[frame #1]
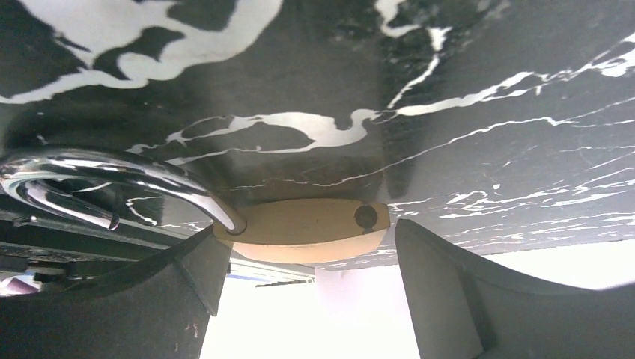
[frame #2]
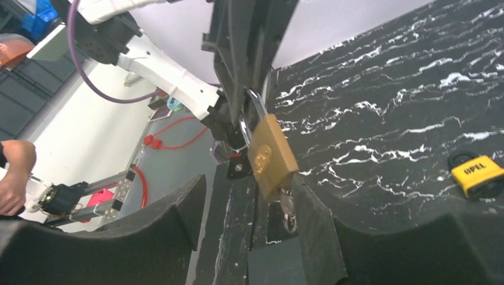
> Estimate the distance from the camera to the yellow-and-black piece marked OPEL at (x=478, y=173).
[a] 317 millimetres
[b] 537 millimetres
a
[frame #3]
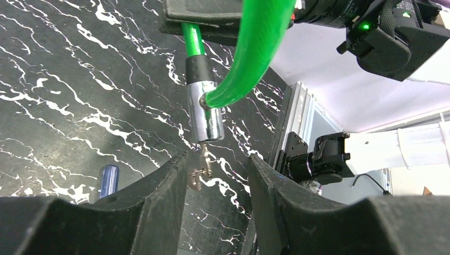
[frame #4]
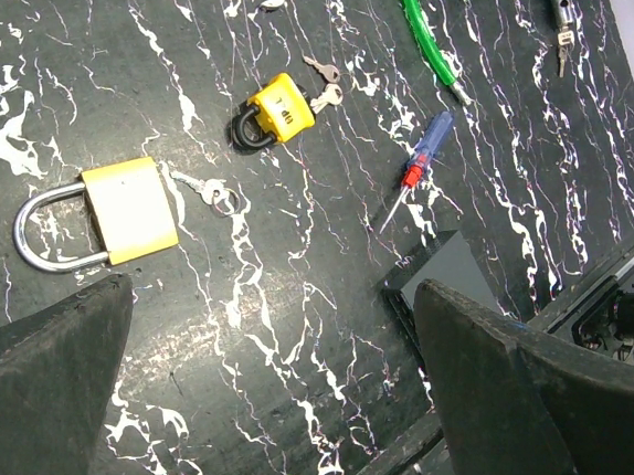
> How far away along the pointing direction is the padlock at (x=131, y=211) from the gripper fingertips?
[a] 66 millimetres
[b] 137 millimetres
b
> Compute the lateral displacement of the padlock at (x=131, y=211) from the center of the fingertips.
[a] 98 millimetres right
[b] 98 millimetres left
b
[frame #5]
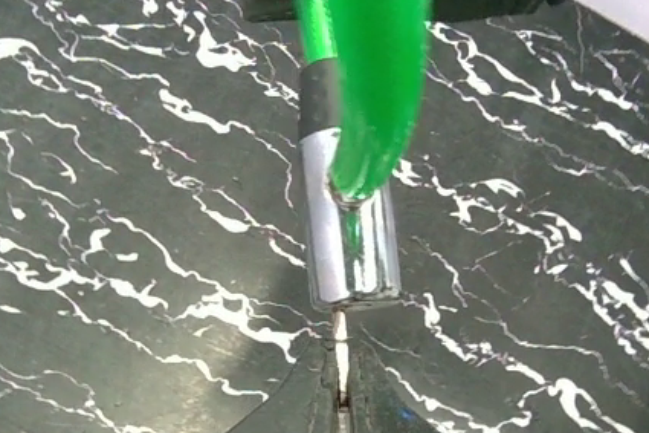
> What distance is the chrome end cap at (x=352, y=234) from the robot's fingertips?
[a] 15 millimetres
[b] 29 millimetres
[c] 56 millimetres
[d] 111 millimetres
b
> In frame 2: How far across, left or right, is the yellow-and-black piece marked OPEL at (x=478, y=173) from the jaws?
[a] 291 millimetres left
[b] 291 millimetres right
b
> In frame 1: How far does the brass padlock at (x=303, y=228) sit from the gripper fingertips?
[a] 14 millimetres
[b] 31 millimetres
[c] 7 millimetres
b
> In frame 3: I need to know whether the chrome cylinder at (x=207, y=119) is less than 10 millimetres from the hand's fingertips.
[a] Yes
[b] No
b
